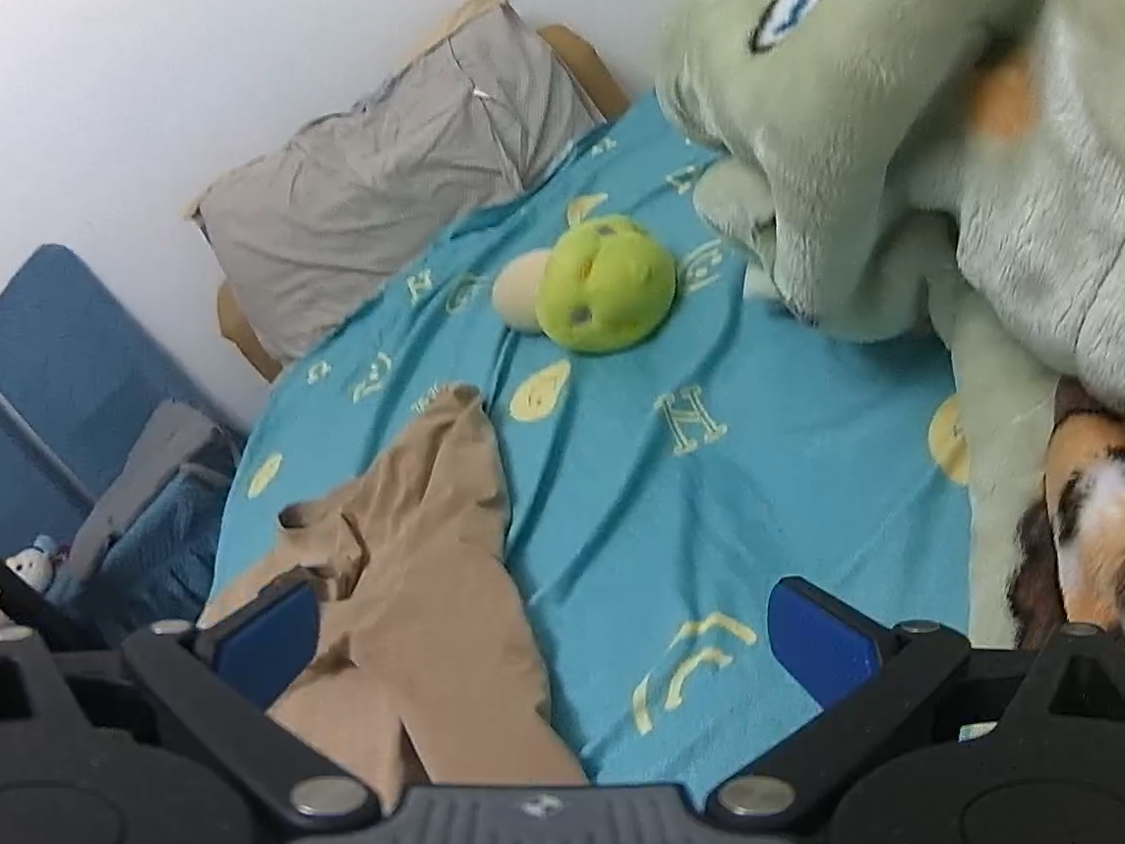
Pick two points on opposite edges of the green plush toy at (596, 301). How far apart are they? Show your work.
True size ≈ 11.0 cm
Edges: (557, 241), (627, 348)
Size in pixels = sqrt((627 - 557)^2 + (348 - 241)^2) = 128 px
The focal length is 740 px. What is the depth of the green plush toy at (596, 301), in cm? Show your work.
Depth = focal length * true size / size in pixels = 740 * 11.0 / 128 = 63.6 cm
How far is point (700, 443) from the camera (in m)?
0.48
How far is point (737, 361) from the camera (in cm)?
51.4
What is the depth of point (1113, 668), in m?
0.07
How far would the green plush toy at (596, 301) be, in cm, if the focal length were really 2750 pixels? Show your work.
Depth = focal length * true size / size in pixels = 2750 * 11.0 / 128 = 236.3 cm
